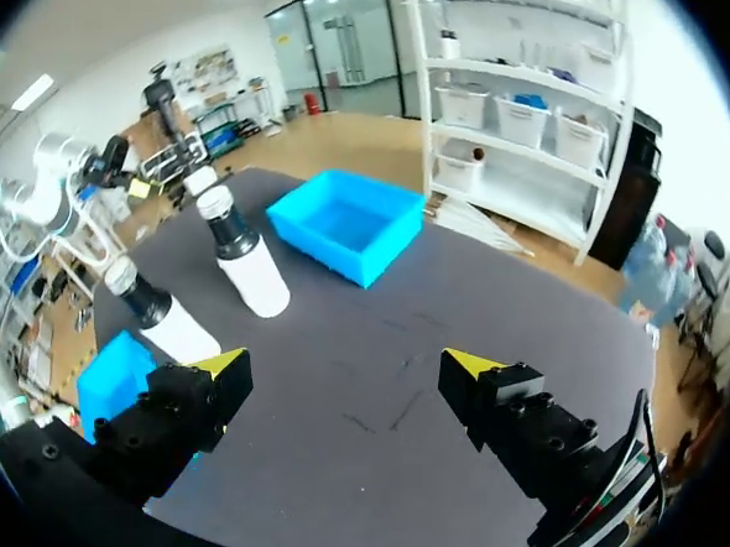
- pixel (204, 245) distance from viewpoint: 0.517 metres
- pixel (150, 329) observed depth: 0.213 metres
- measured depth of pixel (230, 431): 0.256 metres
